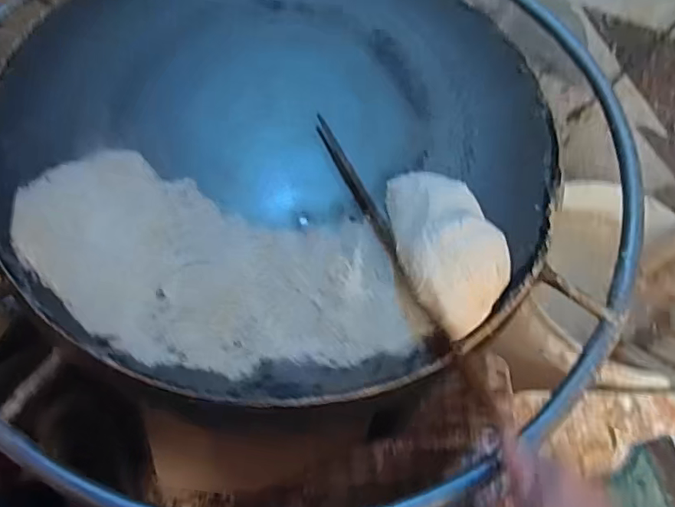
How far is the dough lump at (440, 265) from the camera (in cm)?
47.4
